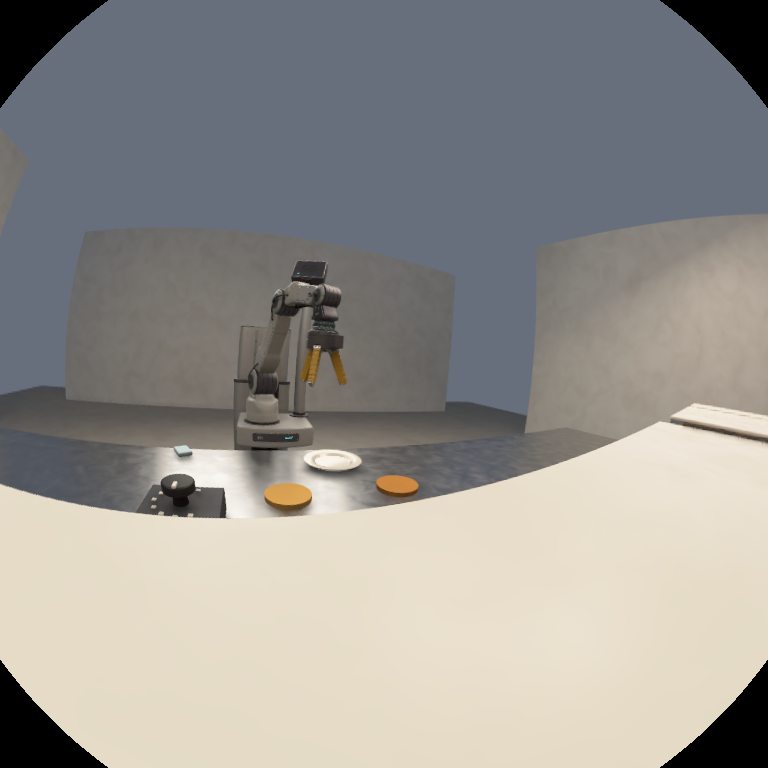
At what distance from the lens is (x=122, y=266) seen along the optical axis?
363.3cm

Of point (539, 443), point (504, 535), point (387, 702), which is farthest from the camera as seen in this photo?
point (539, 443)

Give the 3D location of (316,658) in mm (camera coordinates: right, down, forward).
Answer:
(-6, 25, 17)

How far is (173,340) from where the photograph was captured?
4388 mm

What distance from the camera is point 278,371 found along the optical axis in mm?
1261

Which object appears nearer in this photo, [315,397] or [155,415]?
[155,415]

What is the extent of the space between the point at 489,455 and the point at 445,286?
259.18 inches

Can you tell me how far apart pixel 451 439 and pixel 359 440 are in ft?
4.935

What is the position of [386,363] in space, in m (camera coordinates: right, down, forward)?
(0.056, -0.462, 6.403)

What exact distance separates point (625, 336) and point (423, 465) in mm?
4076

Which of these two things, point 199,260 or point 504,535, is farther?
point 199,260

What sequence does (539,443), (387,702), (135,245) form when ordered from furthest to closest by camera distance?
1. (135,245)
2. (539,443)
3. (387,702)

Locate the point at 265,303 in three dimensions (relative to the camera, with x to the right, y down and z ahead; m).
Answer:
(-2.330, -1.583, 5.121)

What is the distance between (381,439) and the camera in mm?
4153

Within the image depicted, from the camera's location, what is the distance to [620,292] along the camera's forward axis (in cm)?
303.6

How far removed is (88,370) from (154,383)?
171.5 centimetres

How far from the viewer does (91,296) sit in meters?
3.370

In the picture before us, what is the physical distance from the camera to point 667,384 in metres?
2.422

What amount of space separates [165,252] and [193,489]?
6.083 metres

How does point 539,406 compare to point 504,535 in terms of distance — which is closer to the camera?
point 504,535

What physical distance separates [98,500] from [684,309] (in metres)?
5.013

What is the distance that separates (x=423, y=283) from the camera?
660.0cm

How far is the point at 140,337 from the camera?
4.053 meters
